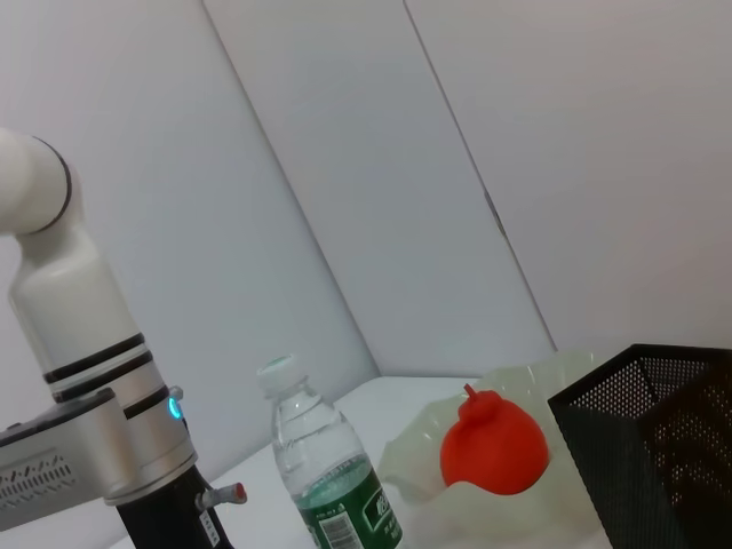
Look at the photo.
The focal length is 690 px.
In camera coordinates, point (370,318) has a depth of 0.996 meters.
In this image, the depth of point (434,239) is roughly 0.781 meters.
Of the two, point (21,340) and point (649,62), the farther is point (21,340).
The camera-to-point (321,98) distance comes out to 0.842 meters.
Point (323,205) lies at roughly 0.959 meters from the camera.
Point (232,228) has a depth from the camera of 0.970 meters.
